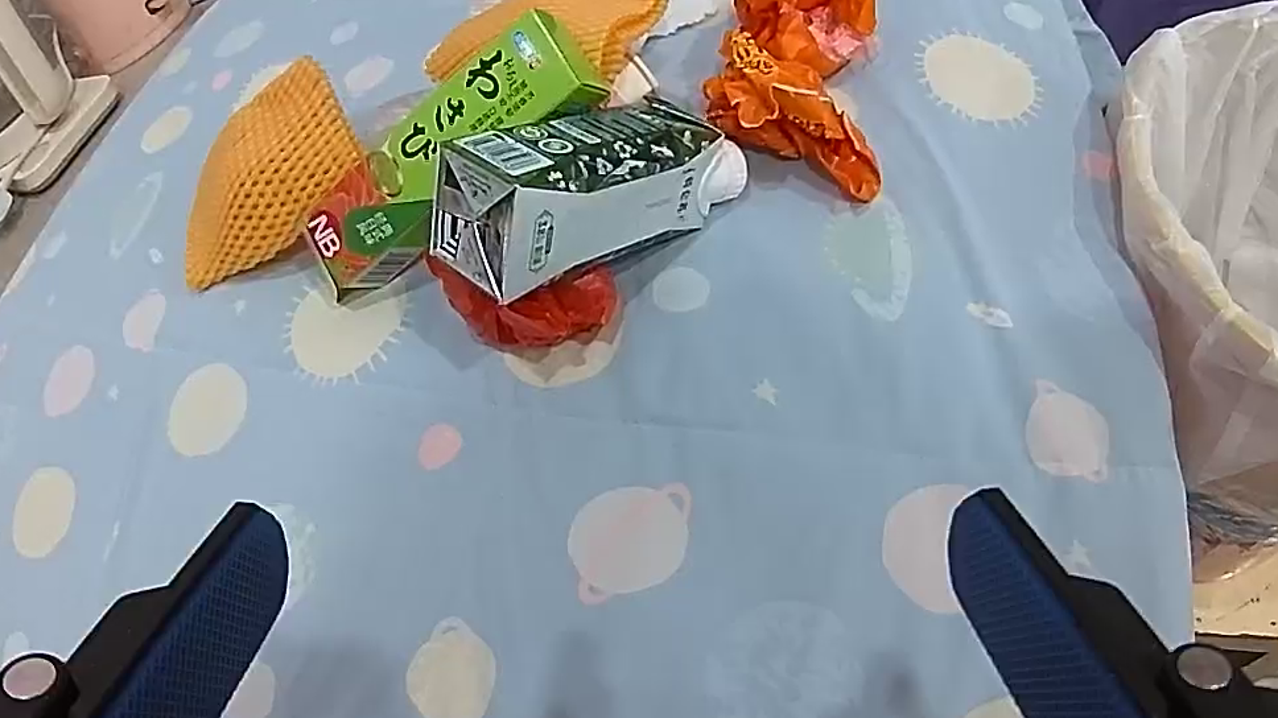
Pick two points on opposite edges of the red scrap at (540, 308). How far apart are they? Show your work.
Real span: about 6.6 cm
Edge pixels: (448, 302), (616, 313)
Span in pixels = sqrt((616 - 448)^2 + (313 - 302)^2) = 168 px
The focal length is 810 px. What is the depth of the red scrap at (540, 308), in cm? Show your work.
Distance from the camera = focal length * real span / span in pixels = 810 * 6.6 / 168 = 31.8 cm
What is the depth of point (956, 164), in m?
0.34
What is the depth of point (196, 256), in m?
0.39
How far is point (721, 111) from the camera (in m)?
0.36
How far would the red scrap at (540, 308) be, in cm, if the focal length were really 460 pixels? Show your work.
Distance from the camera = focal length * real span / span in pixels = 460 * 6.6 / 168 = 18.1 cm
